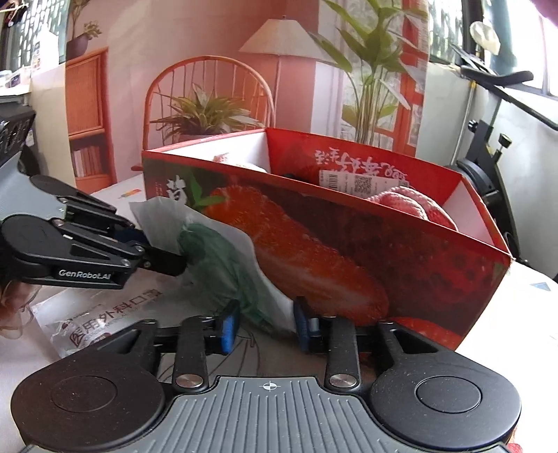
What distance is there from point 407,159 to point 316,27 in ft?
1.920

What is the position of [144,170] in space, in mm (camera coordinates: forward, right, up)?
(231, -121, 73)

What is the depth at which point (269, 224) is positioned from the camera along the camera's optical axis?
0.555 ft

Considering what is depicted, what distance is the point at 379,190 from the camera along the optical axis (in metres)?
0.323

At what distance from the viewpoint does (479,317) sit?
0.111 metres

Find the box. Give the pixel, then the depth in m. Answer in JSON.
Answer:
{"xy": [401, 264], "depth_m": 0.128}

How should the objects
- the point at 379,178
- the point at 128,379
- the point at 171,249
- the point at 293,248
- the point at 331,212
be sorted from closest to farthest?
the point at 128,379, the point at 331,212, the point at 293,248, the point at 171,249, the point at 379,178

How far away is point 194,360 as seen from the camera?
6.6 centimetres

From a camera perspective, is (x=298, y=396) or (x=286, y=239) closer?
(x=298, y=396)

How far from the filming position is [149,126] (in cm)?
70.2

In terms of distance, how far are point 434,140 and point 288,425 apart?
1374 millimetres

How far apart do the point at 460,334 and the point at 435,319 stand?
2.2 cm

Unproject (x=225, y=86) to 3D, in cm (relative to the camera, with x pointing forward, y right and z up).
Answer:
(65.3, -12.0, 46.0)

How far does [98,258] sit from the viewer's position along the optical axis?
13.2cm

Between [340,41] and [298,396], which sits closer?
[298,396]

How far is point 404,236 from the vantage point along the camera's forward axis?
4.77 inches

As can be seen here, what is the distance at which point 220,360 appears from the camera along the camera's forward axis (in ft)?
0.503

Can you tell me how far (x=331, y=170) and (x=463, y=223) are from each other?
0.209m

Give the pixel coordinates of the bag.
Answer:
[223, 258]
